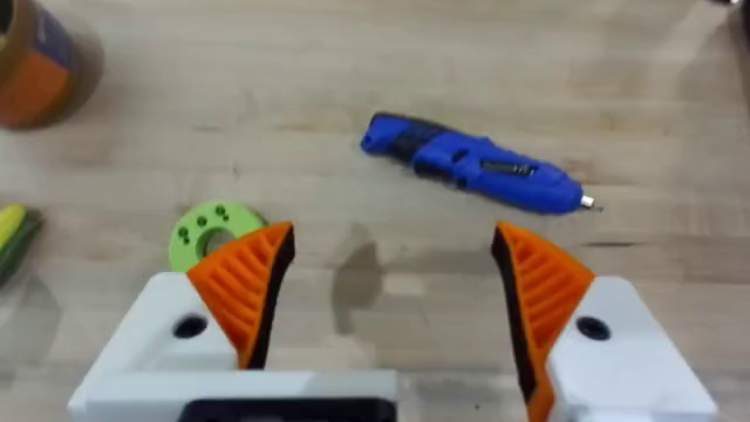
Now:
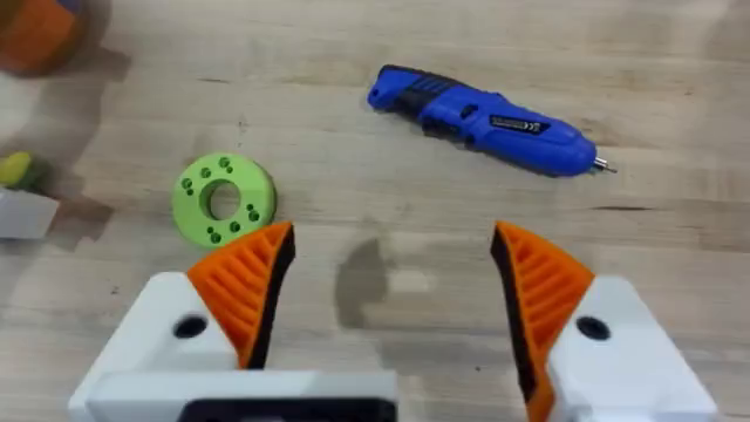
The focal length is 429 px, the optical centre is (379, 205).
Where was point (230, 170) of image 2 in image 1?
[226, 218]
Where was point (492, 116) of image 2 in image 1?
[482, 160]
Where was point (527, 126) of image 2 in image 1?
[516, 168]
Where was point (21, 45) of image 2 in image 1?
[16, 100]
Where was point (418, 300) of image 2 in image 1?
[416, 343]
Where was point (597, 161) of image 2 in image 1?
[584, 200]
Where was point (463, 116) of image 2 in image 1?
[454, 160]
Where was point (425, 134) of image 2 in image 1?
[418, 177]
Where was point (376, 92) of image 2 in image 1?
[369, 138]
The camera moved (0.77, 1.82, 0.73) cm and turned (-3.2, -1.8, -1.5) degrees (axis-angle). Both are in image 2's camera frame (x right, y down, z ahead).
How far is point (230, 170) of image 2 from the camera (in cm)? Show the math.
In image 1: (226, 218)
Lens distortion: small
Without the rotation = (226, 218) rotated by (3.2, 1.8, 1.5) degrees = (241, 190)
Disparity in y = 190 − 170 = 20 px
Pixels from centre = 190 − 205 = -15 px
Depth = (focal length × move down − pixels from centre × move ahead) / disparity = (429 × 1.82 − (-15) × 0.73) / 20 = (780.78 − (-10.95)) / 20 = 791.73 / 20 = 39.6 cm
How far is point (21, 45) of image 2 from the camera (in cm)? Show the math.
In image 1: (16, 100)
Lens distortion: small
Without the rotation = (16, 100) rotated by (3.2, 1.8, 1.5) degrees = (36, 68)
Disparity in y = 68 − 45 = 23 px
Pixels from centre = 68 − 205 = -137 px
Depth = (focal length × move down − pixels from centre × move ahead) / disparity = (429 × 1.82 − (-137) × 0.73) / 23 = (780.78 − (-100.01)) / 23 = 880.79 / 23 = 38.3 cm
